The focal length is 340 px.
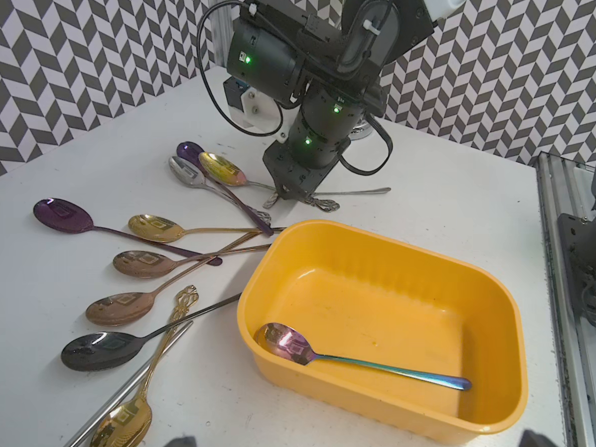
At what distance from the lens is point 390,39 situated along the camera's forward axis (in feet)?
0.92

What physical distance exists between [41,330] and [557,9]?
2.635ft

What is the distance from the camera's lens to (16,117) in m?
0.49

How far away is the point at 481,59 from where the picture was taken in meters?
0.61

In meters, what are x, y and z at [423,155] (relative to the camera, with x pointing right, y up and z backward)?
(0.231, 0.112, -0.596)

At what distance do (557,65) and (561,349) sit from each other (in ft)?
1.58

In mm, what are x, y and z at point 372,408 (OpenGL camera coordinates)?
(61, -139, -256)

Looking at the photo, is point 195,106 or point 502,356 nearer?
point 502,356

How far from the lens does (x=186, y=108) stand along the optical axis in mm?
663

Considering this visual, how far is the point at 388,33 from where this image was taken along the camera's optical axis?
27.6 centimetres

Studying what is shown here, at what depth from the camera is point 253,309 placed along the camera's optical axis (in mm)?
307

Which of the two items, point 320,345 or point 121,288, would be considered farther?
point 121,288

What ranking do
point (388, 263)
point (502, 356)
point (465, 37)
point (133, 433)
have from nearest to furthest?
point (133, 433) → point (502, 356) → point (388, 263) → point (465, 37)

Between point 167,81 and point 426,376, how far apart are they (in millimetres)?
665

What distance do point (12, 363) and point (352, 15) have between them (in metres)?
0.39

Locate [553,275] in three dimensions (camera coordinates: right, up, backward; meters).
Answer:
(0.341, -0.064, -0.410)

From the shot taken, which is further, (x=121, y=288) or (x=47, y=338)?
(x=121, y=288)

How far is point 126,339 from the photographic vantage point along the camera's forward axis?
0.31 m

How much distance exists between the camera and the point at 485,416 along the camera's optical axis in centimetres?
25.8

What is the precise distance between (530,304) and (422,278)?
15.1 cm

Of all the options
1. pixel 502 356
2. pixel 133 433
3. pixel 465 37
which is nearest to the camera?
pixel 133 433

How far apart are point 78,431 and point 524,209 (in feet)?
1.99

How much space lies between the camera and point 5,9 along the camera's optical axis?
1.503 ft
